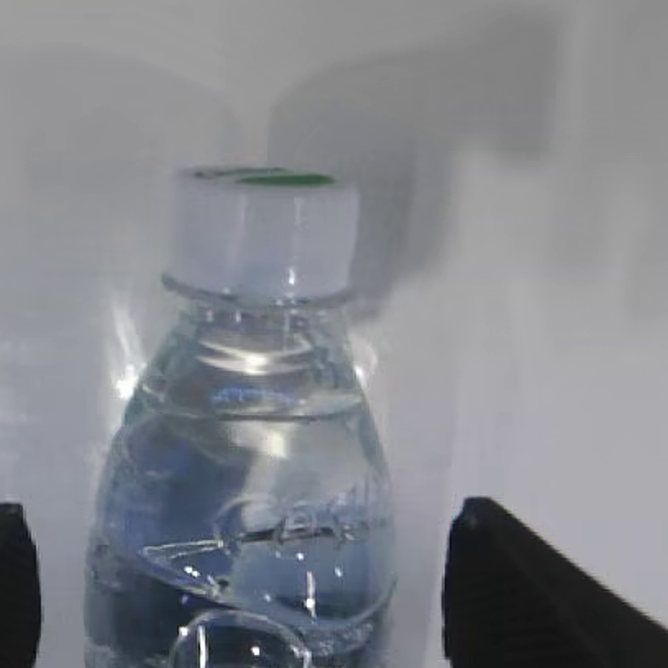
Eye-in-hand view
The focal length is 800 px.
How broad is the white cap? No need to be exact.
1in.
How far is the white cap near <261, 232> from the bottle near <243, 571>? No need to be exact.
3in.
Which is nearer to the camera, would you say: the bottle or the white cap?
The bottle.
